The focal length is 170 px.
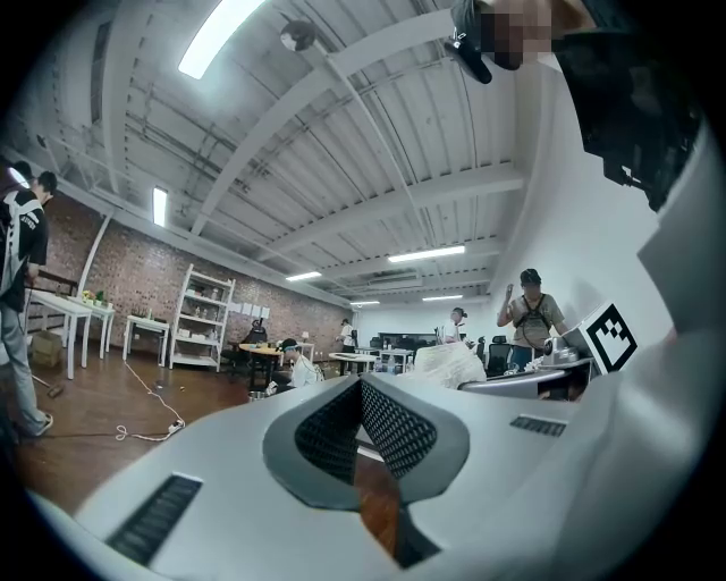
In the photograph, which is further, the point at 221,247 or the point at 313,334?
the point at 313,334

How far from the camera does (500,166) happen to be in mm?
1360

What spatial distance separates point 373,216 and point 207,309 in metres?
3.82

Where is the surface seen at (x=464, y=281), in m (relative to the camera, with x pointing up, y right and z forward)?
(0.141, 2.919, 4.329)

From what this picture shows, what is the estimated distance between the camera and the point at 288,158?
164.2cm

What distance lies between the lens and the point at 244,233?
3.23 meters

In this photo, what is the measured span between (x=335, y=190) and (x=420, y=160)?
1145 millimetres

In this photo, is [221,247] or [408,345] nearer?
[221,247]

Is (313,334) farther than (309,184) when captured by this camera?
Yes

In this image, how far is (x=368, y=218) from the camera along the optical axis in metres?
2.29

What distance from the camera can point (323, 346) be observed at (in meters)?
6.02

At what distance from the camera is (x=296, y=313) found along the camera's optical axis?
17.242 ft

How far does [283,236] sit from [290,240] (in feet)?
1.23

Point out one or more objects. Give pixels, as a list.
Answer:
- cloth (452, 363)

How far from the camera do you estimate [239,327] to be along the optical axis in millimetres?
3664

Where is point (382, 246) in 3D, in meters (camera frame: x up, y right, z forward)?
(0.849, 0.490, 3.528)

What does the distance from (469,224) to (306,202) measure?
8.727 ft

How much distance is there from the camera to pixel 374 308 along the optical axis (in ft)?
18.96
